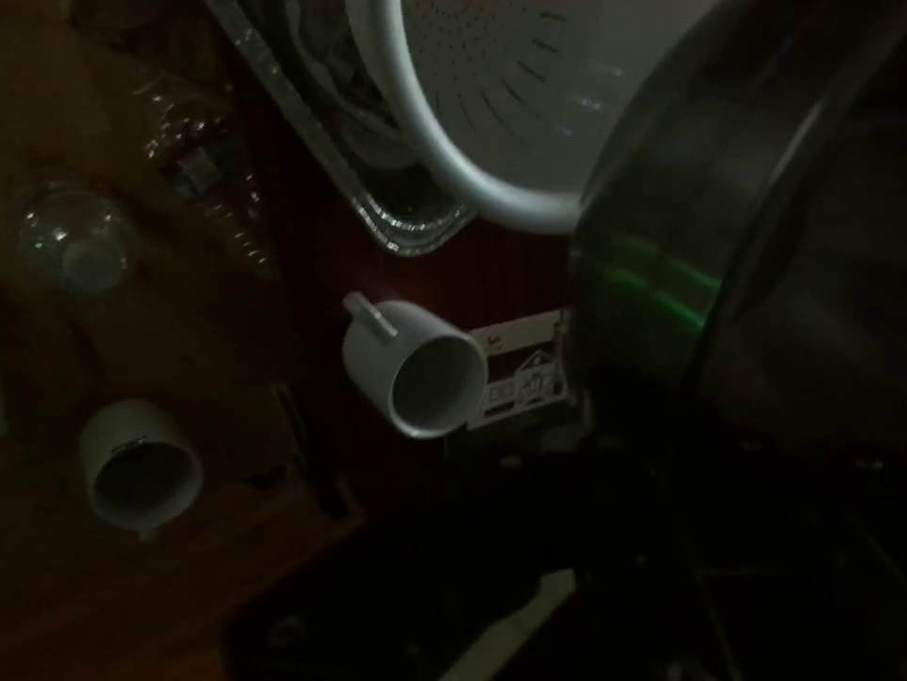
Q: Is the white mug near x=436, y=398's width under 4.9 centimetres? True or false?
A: False.
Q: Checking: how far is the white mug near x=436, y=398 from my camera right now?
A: Approximately 54.8 centimetres.
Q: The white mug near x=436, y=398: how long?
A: Approximately 11.5 centimetres.
